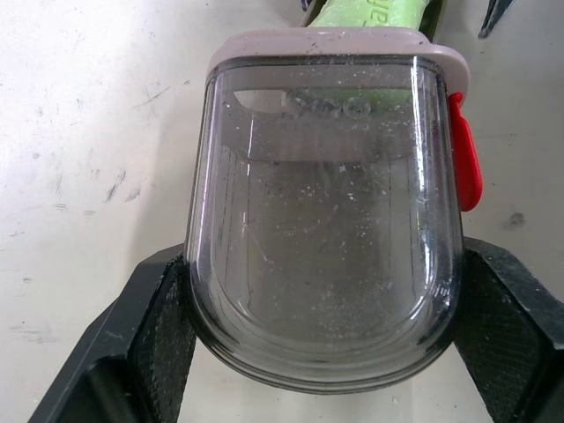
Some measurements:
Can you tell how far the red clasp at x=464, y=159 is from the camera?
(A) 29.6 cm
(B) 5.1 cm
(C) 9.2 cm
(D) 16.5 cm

C

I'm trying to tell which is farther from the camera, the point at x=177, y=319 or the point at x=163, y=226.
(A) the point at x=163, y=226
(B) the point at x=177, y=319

A

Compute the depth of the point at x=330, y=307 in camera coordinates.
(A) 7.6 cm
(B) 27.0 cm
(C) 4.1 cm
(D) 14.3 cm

A

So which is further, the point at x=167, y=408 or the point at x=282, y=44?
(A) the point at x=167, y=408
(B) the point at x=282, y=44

B

